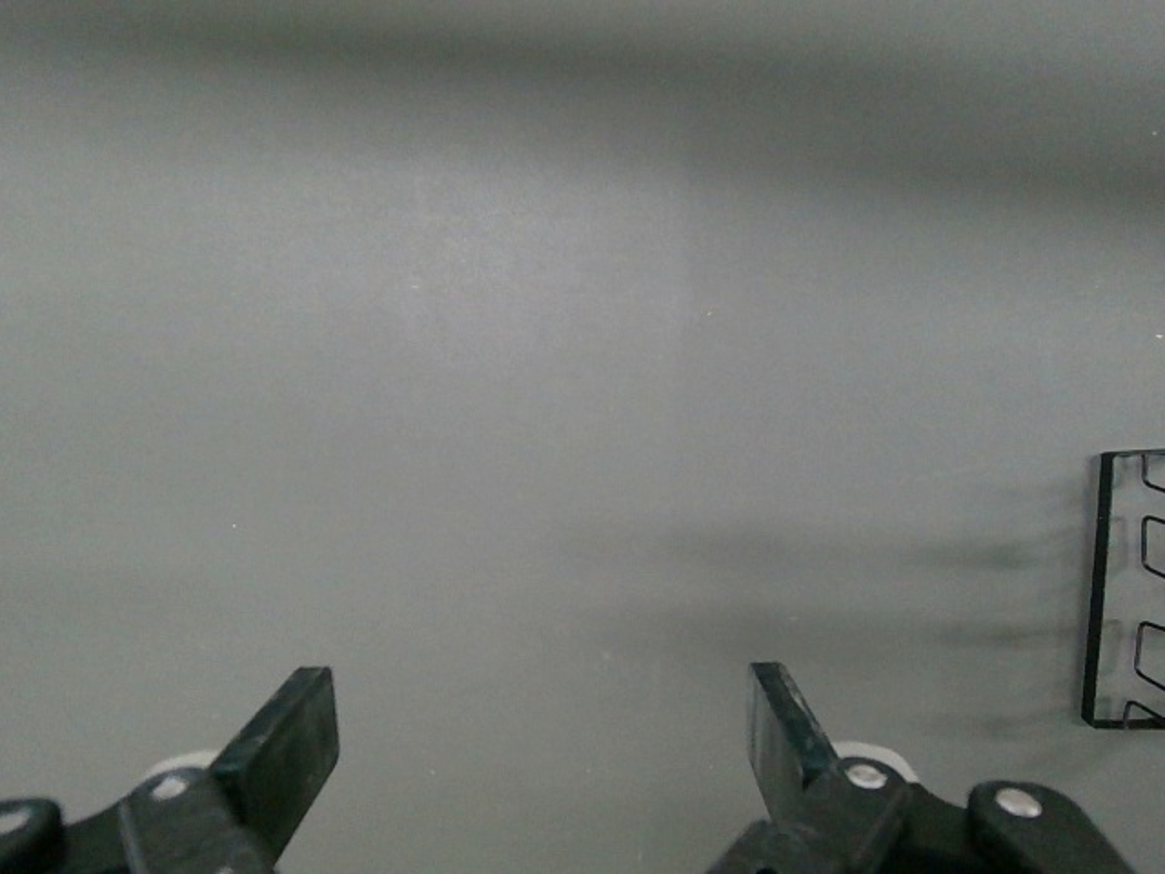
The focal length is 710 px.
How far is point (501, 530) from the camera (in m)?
0.58
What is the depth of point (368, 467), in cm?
57.4
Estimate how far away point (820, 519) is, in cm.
56.5
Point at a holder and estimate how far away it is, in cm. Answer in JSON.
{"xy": [1129, 592], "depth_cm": 55.8}
